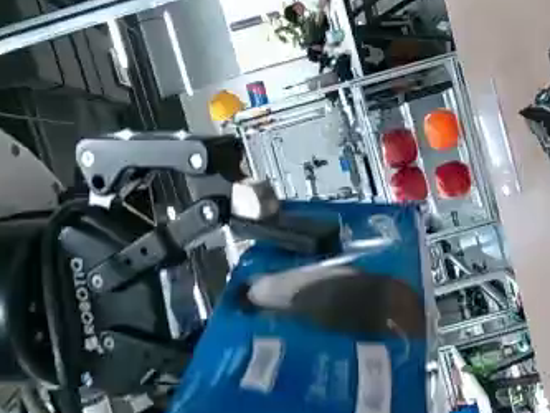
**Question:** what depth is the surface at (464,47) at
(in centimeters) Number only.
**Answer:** 127.6

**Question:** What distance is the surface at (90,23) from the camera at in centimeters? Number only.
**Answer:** 139.3

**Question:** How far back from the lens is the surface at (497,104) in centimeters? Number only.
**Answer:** 114.6

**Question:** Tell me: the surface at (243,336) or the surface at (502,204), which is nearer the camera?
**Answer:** surface at (243,336)

